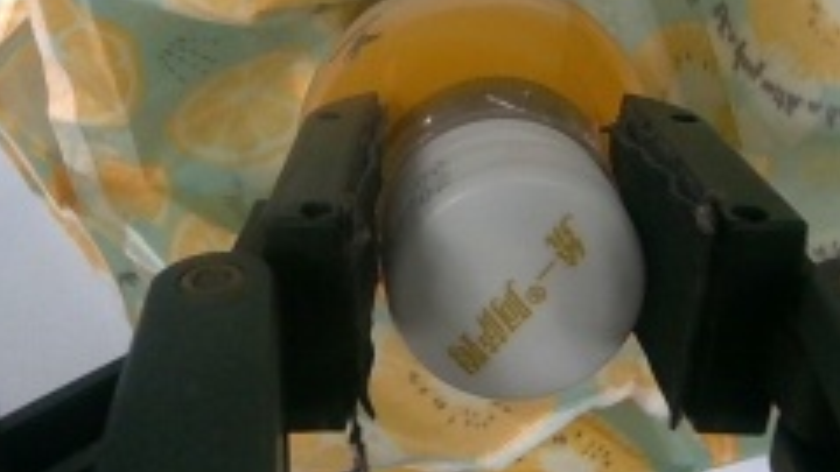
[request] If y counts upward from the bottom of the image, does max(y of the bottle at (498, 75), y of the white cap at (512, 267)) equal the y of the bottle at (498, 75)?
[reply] yes
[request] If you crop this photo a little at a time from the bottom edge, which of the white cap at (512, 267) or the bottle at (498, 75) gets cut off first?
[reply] the white cap
